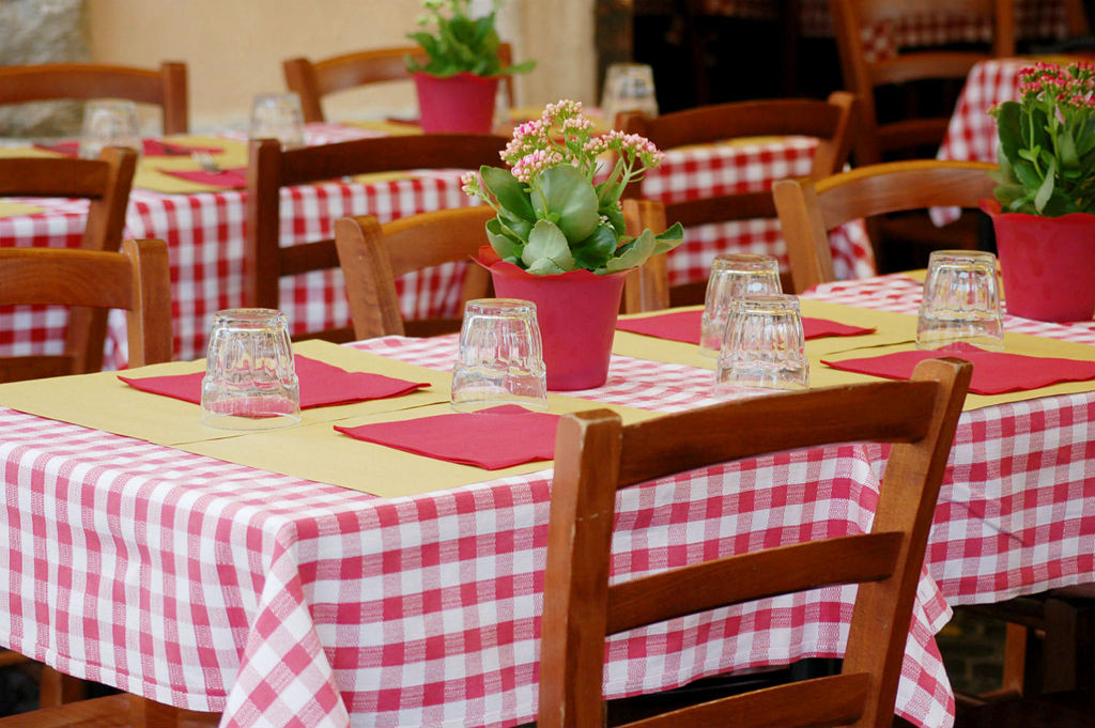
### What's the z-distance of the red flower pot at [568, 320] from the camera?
I'd say 2.1m.

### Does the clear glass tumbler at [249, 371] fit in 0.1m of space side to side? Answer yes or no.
yes

